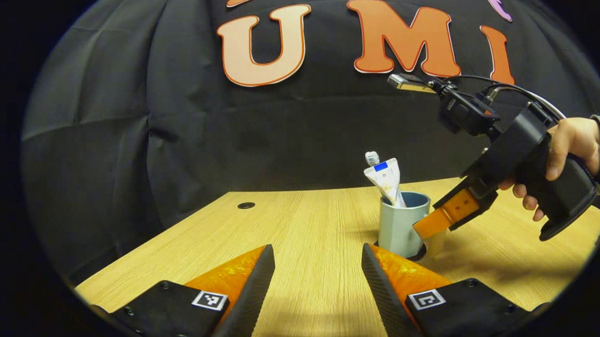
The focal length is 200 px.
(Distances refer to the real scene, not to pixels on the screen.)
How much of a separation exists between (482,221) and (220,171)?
29.85 inches

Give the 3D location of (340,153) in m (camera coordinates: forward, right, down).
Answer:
(0.581, 0.119, -0.051)

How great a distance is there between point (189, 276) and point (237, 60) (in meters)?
0.616

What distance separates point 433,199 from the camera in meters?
0.459

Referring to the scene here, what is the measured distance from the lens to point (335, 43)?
0.455 meters

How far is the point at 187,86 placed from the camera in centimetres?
52.1

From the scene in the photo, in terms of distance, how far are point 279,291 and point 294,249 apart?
4.23 inches

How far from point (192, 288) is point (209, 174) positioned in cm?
61.7

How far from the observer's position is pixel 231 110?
559 mm

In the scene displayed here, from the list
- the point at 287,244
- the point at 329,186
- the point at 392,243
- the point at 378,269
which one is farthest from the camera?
the point at 329,186

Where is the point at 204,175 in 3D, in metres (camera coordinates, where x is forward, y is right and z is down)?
(0.633, -0.330, 0.028)

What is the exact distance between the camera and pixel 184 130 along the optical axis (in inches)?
21.86

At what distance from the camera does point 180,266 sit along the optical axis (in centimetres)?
27.6

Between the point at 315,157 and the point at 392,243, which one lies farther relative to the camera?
the point at 315,157

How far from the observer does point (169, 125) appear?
0.528m

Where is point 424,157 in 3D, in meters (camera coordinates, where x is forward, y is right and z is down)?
(0.559, 0.404, -0.038)

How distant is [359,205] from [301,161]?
8.81 inches

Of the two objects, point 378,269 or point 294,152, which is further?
point 294,152

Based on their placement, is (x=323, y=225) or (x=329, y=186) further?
(x=329, y=186)

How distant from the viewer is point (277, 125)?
0.567 m

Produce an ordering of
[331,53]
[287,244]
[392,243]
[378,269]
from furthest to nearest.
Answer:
[331,53] → [287,244] → [392,243] → [378,269]

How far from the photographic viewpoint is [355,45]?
45.1cm

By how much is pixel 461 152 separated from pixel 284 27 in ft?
2.449
